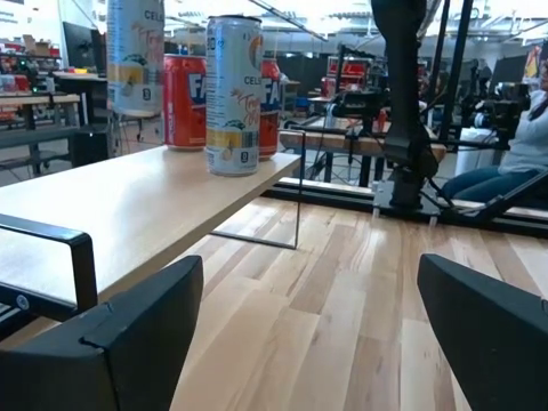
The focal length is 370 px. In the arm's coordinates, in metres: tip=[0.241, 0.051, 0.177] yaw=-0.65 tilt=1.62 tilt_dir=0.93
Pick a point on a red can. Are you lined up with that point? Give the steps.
Red can: pixel (272, 115)
Going straight down, the gripper lands: below the picture
Error right in the picture ~ -0.025 m
Error up in the picture ~ 0.373 m
Picture right, in the arm's axes = (cos(yaw), sin(yaw)) = (cos(-0.65), sin(-0.65)) = (0.796, -0.605)
Picture up, in the arm's axes = (-sin(yaw), cos(yaw)) = (0.605, 0.796)
Move = error right * picture right + error up * picture up = -0.025 * (0.796, -0.605) + 0.373 * (0.605, 0.796) = (0.206, 0.312) m
New position = tip + move = (0.241, 0.051) + (0.206, 0.312) = (0.447, 0.363) m
Length of the move = sqrt(0.206**2 + 0.312**2) = 0.374 m
Lined up (within 0.02 m)? 0.374 >= 0.02, so no
